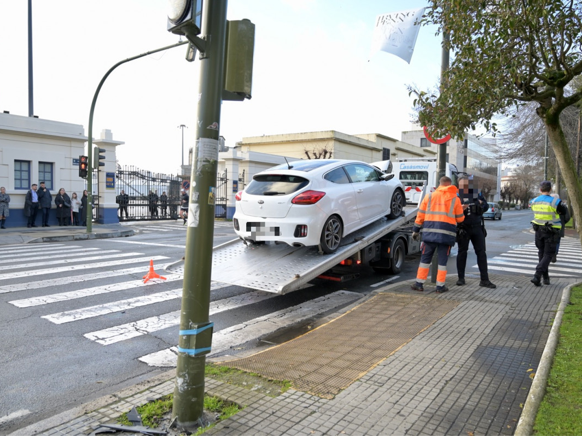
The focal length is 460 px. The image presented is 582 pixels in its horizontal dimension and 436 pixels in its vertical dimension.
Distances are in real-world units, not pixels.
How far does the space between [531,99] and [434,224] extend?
2.37m

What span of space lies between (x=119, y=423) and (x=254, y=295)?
4.58 metres

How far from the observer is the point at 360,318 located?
6.19m

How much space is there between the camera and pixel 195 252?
343 centimetres

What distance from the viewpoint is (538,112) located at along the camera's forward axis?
662cm

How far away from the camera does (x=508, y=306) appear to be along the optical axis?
665cm

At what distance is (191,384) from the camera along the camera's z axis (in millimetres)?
3409

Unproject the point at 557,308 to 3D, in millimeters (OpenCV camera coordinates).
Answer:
(3741, 1270, 6447)

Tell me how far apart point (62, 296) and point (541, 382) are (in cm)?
687

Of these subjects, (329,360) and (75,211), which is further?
(75,211)

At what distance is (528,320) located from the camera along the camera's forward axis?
5937 mm

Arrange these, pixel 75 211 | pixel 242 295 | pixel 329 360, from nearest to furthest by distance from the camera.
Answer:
pixel 329 360, pixel 242 295, pixel 75 211

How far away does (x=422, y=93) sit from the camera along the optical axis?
7.40 meters

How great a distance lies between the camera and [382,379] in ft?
13.4

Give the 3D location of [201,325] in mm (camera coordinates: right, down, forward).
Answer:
(-667, 798, 3465)

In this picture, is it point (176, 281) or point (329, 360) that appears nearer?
point (329, 360)

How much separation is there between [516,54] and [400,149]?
1623 inches

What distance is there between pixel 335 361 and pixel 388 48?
18.7 feet

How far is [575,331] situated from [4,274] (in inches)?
386

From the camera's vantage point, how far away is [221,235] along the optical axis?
18464 millimetres

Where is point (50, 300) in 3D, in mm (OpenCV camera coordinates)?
(-3748, 1293, 7325)

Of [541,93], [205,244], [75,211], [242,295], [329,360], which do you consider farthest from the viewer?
[75,211]

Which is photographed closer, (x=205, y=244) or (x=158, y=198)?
(x=205, y=244)
